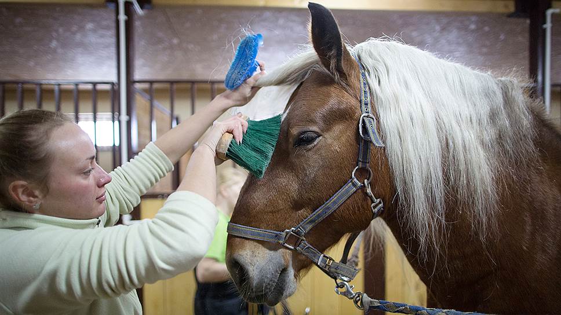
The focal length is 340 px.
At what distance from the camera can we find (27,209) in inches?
29.6

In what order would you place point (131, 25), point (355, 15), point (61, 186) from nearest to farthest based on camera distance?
1. point (61, 186)
2. point (131, 25)
3. point (355, 15)

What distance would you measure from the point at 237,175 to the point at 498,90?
138 centimetres

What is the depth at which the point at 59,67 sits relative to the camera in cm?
497

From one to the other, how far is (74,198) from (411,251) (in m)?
0.94

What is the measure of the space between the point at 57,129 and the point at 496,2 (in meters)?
3.14

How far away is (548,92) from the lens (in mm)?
2564

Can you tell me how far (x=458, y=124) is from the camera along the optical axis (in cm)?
94

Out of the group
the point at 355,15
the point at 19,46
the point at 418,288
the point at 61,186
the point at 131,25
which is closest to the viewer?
the point at 61,186

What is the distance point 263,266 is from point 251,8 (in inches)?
92.2

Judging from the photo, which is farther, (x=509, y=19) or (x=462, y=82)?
(x=509, y=19)

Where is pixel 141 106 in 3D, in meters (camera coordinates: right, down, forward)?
(-2.27, -0.84, 5.50)

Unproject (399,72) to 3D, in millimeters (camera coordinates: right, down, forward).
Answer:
(346, -249, 985)

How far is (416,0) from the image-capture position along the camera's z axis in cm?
264

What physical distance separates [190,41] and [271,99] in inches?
126

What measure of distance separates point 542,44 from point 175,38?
350 centimetres

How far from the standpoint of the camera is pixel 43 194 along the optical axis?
0.76 metres

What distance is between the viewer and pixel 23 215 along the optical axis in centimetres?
74

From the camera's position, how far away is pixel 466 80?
1007mm

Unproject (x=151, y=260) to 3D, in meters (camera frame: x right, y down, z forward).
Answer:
(-0.24, 0.19, 0.63)

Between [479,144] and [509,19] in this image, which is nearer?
[479,144]

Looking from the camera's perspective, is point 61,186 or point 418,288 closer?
point 61,186

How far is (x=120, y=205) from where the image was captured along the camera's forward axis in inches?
45.5
